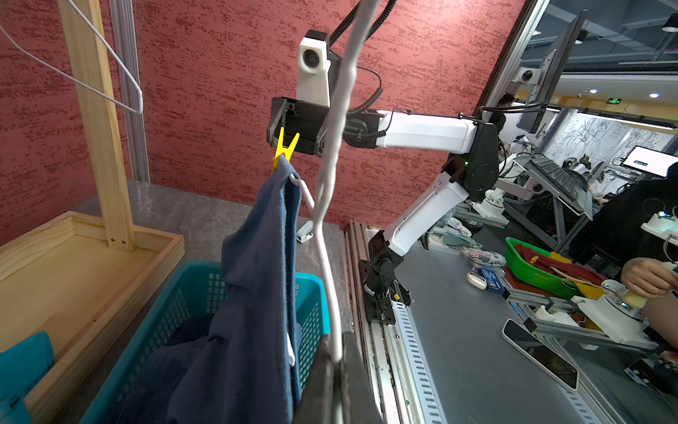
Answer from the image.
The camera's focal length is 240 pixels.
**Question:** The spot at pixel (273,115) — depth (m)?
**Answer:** 0.312 m.

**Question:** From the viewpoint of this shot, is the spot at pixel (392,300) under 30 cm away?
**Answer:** No.

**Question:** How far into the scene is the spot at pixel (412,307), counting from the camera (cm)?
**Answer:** 63.4 cm.

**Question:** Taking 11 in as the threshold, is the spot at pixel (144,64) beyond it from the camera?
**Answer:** Yes.

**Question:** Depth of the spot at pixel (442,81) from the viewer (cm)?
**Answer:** 70.8 cm.

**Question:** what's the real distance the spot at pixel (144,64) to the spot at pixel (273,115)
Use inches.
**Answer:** 24.9 in.

